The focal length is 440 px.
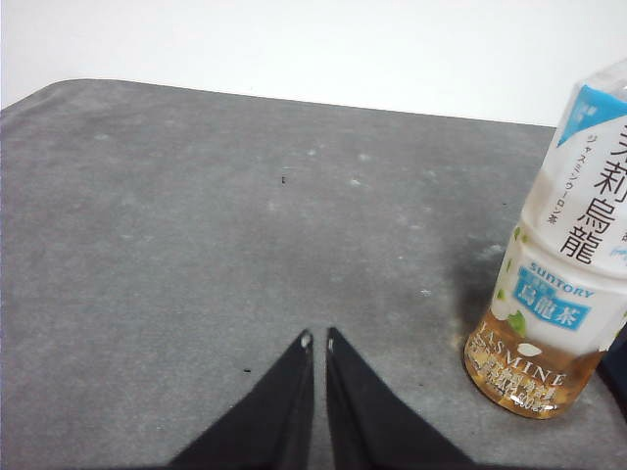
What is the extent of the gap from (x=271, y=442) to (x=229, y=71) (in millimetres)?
665

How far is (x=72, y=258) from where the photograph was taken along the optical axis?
32.3 cm

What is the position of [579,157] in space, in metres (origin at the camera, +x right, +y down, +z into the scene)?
(0.106, -0.032, 0.184)

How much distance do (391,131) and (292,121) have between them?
0.456 feet

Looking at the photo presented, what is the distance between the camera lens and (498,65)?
2.177ft

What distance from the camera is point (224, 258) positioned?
0.34 metres

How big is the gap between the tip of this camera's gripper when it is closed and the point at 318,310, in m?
0.18

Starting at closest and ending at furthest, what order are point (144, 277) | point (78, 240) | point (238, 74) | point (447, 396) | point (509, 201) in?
1. point (447, 396)
2. point (144, 277)
3. point (78, 240)
4. point (509, 201)
5. point (238, 74)

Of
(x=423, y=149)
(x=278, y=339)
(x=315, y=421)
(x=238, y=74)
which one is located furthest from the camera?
(x=238, y=74)

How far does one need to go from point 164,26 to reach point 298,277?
0.48 m

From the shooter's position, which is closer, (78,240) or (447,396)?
(447,396)

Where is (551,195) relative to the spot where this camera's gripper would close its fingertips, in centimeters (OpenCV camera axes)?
(10.0, -4.8, 7.3)

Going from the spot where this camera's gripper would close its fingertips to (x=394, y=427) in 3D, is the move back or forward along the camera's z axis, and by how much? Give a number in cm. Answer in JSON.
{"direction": "back", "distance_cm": 4.8}

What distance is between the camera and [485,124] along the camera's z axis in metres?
0.70

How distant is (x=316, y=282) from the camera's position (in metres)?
0.33

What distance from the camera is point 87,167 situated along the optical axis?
43.9 cm

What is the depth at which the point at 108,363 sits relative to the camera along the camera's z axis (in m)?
0.25

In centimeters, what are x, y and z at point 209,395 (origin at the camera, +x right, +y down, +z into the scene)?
(-6.1, 8.6, 24.1)

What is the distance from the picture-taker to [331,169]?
0.50 meters

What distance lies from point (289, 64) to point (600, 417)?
576mm

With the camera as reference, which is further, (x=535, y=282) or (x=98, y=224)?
(x=98, y=224)

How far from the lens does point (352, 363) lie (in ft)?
0.32

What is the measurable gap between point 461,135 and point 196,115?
1.218 ft

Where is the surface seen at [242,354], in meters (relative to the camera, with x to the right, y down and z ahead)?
(-0.047, 0.071, 0.267)

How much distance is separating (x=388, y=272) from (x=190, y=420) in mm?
183

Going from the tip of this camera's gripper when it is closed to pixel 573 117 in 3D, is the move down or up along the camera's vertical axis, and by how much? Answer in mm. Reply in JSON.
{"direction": "up", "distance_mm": 78}

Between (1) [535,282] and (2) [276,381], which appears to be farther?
(1) [535,282]
